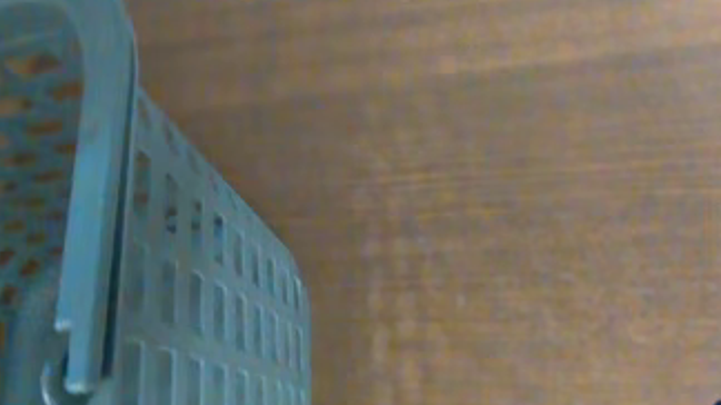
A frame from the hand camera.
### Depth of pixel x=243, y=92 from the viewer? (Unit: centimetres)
About 58.7 cm

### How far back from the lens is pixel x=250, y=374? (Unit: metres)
About 0.352 m

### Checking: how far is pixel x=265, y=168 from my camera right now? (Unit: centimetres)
About 55.5 cm

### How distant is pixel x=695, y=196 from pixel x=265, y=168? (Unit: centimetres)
About 30.0 cm

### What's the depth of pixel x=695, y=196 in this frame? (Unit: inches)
About 17.3 in

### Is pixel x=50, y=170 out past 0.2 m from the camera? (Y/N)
Y

